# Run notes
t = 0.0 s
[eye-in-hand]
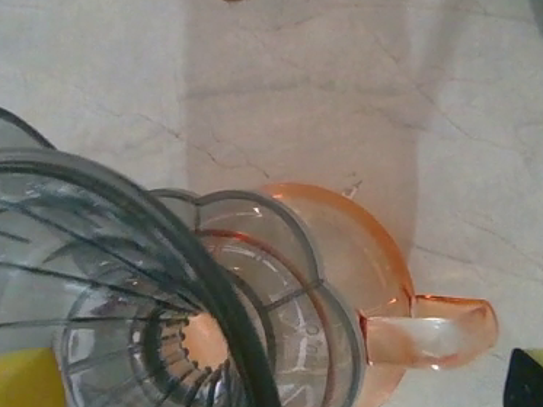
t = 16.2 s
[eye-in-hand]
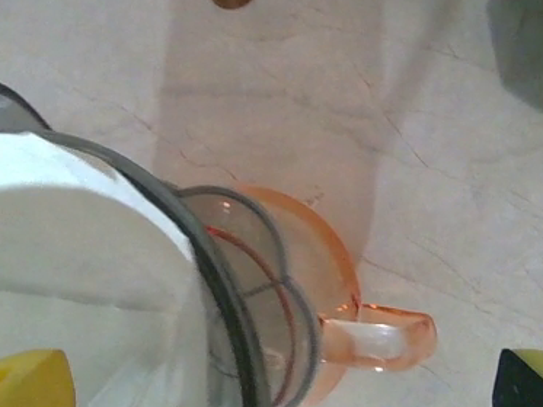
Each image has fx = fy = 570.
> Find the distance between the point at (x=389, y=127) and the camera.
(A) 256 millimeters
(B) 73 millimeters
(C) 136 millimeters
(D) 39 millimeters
(A)
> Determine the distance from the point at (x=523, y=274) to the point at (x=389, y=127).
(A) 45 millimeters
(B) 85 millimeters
(B)
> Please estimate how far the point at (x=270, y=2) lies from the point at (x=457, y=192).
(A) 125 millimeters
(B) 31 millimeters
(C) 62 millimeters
(A)
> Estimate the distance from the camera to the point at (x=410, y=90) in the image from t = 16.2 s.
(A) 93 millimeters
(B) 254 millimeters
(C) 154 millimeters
(B)
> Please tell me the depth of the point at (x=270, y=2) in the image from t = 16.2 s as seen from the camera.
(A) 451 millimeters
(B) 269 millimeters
(B)
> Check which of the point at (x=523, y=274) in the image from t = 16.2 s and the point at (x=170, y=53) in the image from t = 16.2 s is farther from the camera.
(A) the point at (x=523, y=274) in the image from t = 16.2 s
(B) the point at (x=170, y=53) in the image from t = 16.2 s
(B)
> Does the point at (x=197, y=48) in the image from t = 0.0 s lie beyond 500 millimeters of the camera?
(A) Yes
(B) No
(B)
